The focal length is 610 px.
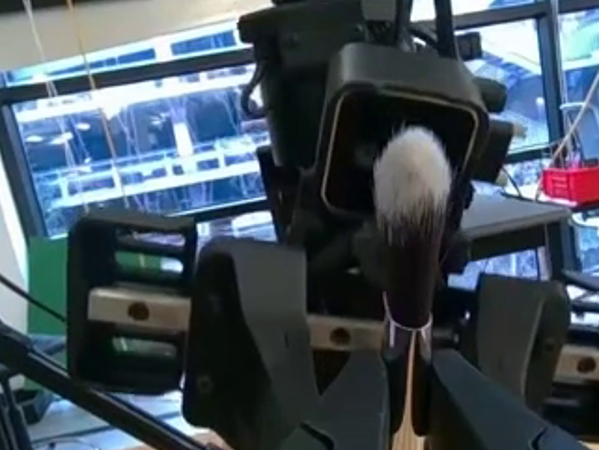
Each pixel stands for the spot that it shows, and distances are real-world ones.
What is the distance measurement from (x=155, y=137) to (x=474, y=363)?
3375 mm

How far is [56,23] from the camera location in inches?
129.64

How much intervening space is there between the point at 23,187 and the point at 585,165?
9.123 feet

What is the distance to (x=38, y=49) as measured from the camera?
3.308 meters

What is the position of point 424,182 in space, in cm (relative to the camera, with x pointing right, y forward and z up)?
(1.6, 7.4, 0.5)

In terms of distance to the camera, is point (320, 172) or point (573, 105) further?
point (573, 105)

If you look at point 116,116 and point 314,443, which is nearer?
point 314,443

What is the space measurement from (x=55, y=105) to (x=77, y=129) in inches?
6.42

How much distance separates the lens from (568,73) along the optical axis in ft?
11.285

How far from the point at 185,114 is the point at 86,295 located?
10.809 ft

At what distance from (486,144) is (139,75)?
336.4 centimetres

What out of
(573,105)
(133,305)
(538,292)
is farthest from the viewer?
(573,105)

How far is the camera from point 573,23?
11.184 ft

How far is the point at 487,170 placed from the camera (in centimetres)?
20.4

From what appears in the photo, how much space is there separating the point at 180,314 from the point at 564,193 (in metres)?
2.388

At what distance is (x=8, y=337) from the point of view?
55.8 cm

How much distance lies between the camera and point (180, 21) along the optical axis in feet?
10.865

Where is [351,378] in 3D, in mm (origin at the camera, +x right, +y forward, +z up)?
(8, 89, -23)

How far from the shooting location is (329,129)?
0.596ft

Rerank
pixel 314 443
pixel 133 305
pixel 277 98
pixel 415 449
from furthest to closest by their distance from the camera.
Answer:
1. pixel 277 98
2. pixel 133 305
3. pixel 415 449
4. pixel 314 443

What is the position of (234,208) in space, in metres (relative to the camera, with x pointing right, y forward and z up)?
(-0.352, 3.422, 0.089)

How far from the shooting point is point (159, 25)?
3.311 m

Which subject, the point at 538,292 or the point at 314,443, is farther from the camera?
the point at 538,292
